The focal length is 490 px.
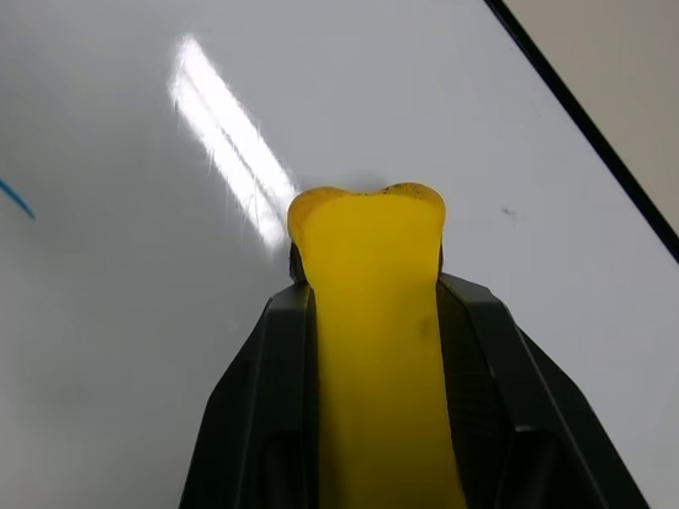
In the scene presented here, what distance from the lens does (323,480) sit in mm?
82

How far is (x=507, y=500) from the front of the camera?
6.6 centimetres

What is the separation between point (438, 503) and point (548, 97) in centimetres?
10.4

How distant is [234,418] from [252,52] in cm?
9.8

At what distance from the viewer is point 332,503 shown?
0.08m

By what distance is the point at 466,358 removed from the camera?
0.251ft

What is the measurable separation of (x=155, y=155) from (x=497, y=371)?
3.78 inches

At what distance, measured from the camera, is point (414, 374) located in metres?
0.09

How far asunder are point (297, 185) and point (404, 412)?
0.211ft

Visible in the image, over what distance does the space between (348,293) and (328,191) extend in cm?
2.4

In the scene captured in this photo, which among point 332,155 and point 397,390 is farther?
point 332,155

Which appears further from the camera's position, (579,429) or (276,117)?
(276,117)

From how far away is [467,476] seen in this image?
2.99 inches

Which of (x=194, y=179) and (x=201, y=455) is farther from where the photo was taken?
(x=194, y=179)

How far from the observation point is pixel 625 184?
0.13m

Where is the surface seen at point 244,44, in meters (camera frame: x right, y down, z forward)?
(-0.025, -0.055, 0.126)

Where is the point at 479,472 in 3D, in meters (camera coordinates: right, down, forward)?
(0.020, 0.032, 0.071)

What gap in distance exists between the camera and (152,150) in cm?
12.1

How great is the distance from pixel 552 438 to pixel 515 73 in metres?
0.10

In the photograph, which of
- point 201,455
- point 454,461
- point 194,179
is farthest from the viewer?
point 194,179

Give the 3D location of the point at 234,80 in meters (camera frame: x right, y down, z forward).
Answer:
(-0.027, -0.045, 0.125)

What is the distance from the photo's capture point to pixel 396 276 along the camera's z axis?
9.4cm

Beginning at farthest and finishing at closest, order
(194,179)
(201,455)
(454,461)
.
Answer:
(194,179), (454,461), (201,455)
